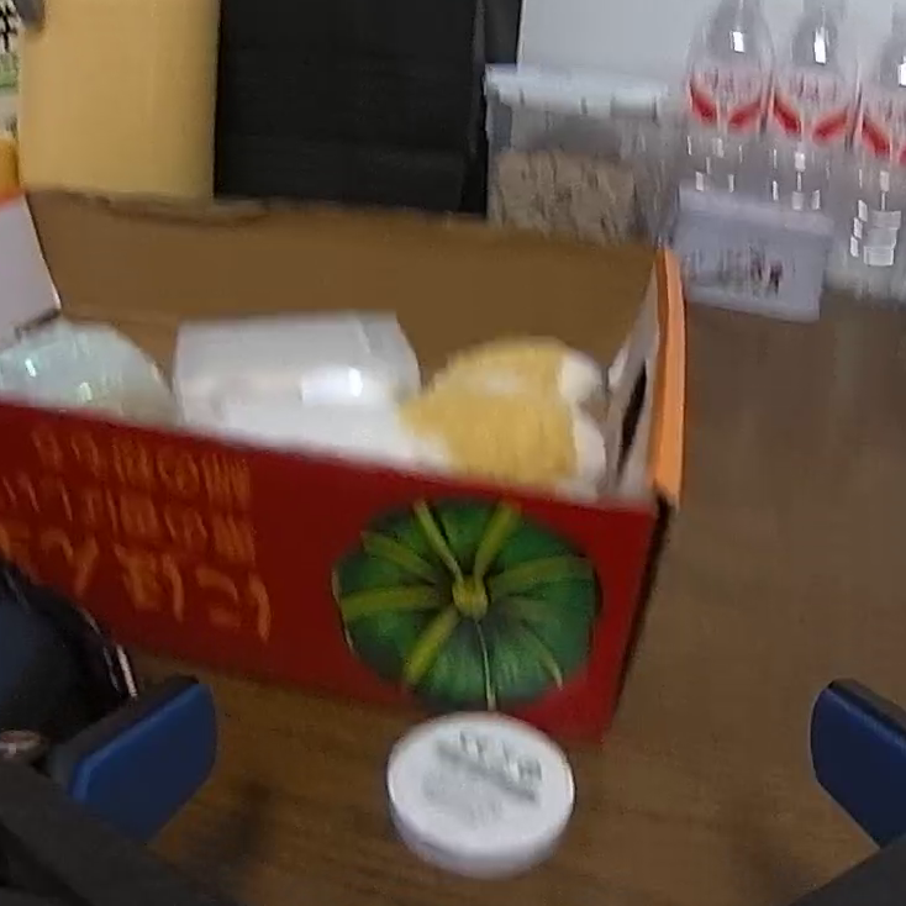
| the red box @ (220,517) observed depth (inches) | 7.9 |
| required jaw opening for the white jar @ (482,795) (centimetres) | 4.1 |
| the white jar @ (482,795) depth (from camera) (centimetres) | 19.2 |
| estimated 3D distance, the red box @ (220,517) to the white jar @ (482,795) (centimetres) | 8.5 |
